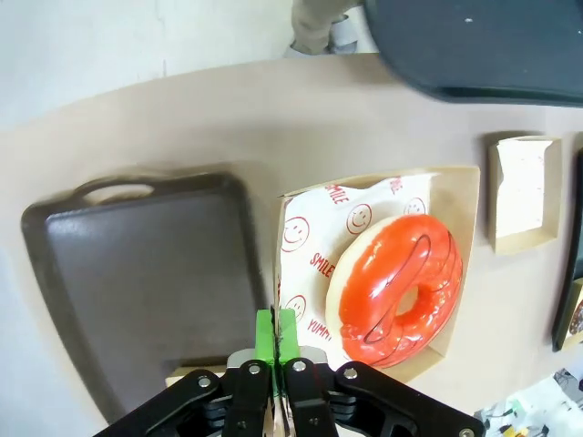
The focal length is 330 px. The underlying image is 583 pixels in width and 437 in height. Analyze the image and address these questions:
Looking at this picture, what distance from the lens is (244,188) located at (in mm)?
326

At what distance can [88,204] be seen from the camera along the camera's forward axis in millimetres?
326

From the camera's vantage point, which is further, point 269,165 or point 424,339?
point 269,165

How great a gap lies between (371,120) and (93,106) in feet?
0.995

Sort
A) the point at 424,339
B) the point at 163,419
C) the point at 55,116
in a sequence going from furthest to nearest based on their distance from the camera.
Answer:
the point at 55,116 > the point at 424,339 > the point at 163,419

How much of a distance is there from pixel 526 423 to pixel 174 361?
92.8cm

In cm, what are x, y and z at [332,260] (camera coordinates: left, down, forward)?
(-2.3, 1.8, 16.2)

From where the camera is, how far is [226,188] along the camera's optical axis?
32.9 cm

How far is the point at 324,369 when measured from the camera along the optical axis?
4.03 inches

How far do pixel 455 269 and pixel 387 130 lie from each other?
20.3cm

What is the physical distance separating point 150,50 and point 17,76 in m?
0.619

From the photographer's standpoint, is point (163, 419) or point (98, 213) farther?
point (98, 213)

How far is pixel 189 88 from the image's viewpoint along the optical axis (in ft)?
1.014

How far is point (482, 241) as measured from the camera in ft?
1.260

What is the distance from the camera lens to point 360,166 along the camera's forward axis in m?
0.345

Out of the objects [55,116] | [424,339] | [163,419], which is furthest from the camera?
[55,116]

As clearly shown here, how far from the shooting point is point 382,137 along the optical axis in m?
0.338

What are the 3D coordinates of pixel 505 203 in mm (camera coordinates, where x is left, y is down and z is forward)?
(-287, -28, 366)

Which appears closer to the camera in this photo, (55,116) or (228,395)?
(228,395)

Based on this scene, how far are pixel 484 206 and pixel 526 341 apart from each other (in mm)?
300

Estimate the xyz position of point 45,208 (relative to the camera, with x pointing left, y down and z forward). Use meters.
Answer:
(0.279, -0.020, 0.312)

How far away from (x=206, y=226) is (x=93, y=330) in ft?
0.715

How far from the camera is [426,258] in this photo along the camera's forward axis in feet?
0.540
